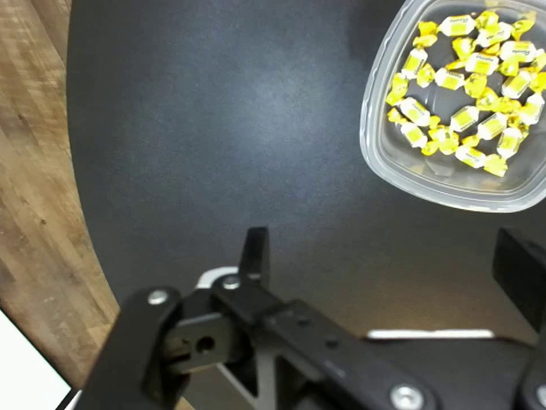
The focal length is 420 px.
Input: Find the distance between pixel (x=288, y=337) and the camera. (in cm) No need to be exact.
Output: 9 cm
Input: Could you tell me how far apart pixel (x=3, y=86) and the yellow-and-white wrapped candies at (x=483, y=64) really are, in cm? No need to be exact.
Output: 140 cm
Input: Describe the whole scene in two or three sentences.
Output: A clear plastic container of yellow-and-white wrapped candies sits at the upper right of a dark, curved-edge table. Black gripper parts with visible screws fill the bottom of the view. Wood-look flooring shows along the left side, with a bright white patch in the lower-left corner.
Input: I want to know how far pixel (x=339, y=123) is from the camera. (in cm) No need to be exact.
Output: 40 cm
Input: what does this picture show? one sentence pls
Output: A gripper's view of a dark table with a clear plastic tub of wrapped candies on it.
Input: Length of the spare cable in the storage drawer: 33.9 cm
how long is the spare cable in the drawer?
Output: 33.9 cm
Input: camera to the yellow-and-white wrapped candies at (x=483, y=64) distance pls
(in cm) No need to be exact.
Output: 35 cm
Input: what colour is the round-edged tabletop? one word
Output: Black
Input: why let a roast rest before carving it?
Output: Resting helps the meat hold on to its juices when it's cut.
